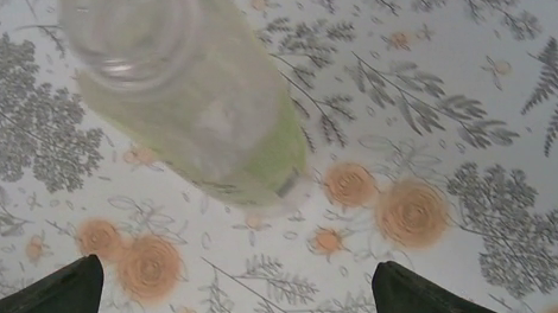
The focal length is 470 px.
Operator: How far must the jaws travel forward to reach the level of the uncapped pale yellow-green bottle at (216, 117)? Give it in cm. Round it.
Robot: About 2 centimetres.
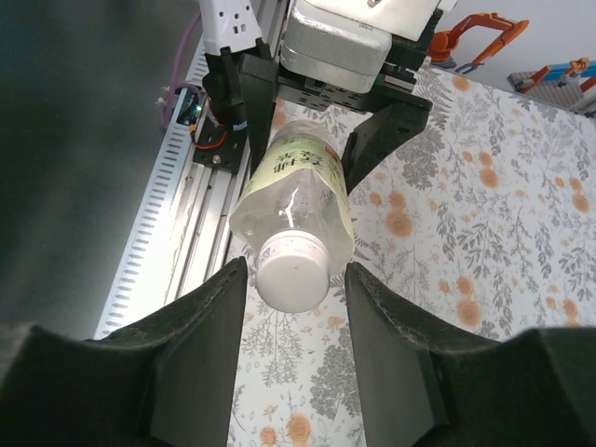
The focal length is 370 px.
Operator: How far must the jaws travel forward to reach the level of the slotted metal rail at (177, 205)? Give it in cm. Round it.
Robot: About 27 centimetres.
